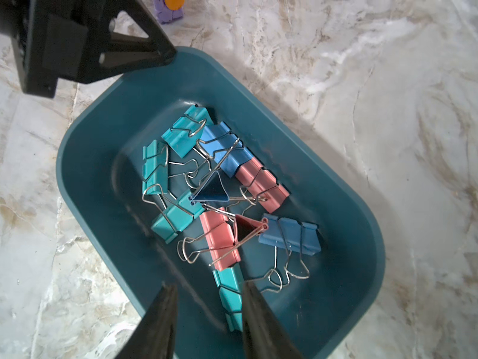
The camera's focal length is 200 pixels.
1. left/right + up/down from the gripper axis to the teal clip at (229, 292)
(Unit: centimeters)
right: 1.7 cm, down: 8.4 cm
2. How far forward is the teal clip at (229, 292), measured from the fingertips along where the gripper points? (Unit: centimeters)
6.1 cm
